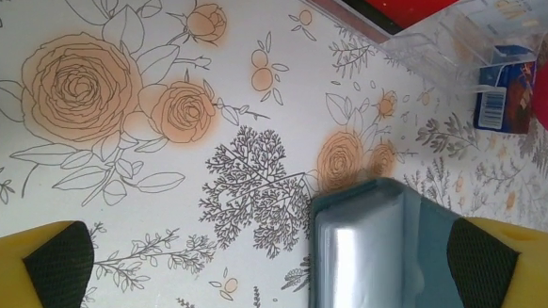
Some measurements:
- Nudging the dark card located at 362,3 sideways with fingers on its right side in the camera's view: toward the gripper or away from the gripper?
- toward the gripper
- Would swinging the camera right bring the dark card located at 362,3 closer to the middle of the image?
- yes
